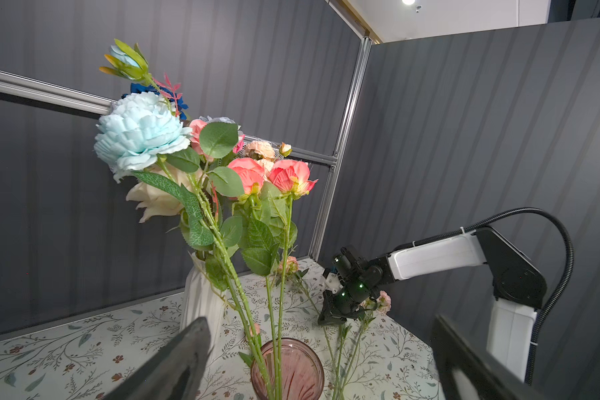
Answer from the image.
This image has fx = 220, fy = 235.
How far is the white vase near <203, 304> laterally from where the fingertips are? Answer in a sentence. In the left-right direction, the white vase near <203, 304> is displaced from the claw by 0.228 m left.
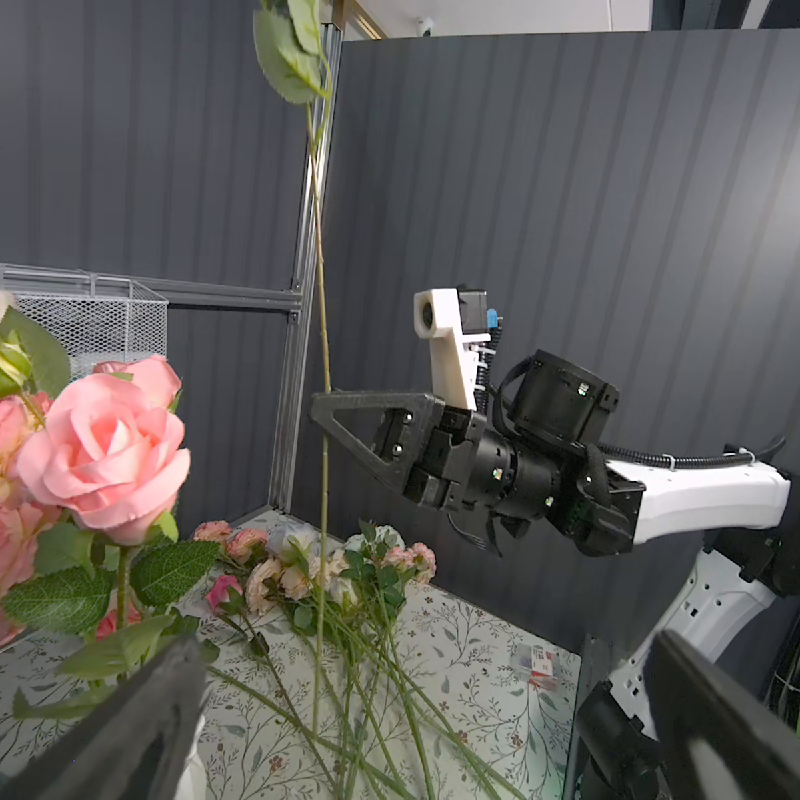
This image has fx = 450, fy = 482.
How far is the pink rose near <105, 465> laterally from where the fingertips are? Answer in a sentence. In the left-right direction, the pink rose near <105, 465> is displaced from the claw by 0.115 m left.
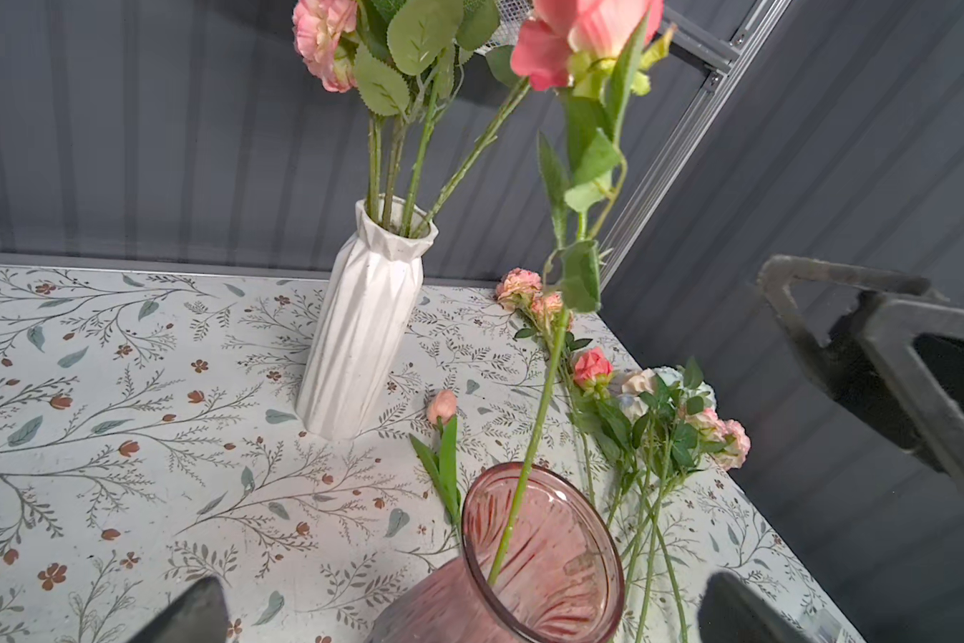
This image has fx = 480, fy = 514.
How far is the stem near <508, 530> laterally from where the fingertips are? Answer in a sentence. In the left-right direction, the stem near <508, 530> is displaced from the claw by 0.030 m right.
